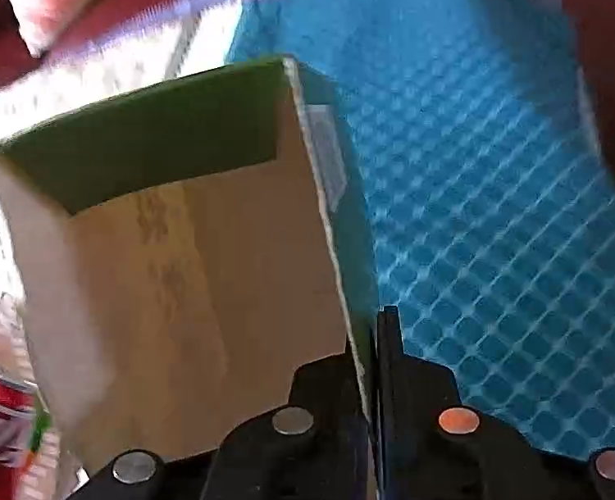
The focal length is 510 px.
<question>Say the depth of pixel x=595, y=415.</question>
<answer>15.4cm</answer>
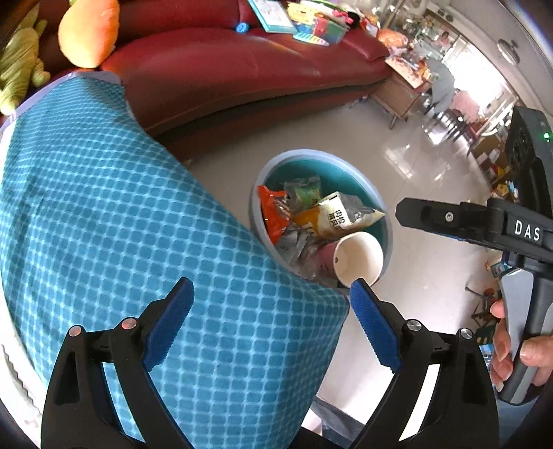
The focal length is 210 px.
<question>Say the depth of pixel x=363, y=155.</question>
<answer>113.4cm</answer>
